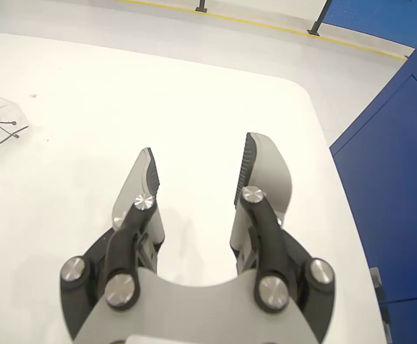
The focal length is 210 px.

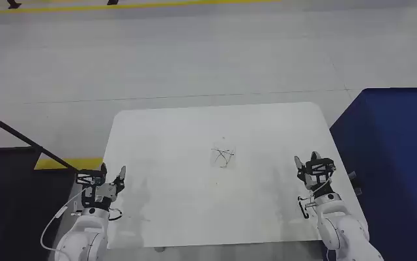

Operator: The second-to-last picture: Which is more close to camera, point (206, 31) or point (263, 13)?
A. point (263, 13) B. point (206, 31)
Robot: B
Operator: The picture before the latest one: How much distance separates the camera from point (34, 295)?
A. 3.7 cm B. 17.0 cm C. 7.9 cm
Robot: B
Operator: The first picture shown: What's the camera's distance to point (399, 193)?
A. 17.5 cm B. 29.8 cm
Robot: B
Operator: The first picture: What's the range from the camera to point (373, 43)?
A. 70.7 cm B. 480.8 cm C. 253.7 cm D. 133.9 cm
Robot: C
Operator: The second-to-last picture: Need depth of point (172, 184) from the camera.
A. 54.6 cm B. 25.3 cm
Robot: B
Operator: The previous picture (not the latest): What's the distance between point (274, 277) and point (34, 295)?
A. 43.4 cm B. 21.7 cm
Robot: B
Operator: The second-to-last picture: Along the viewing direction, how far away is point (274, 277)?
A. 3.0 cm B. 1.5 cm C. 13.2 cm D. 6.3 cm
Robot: D
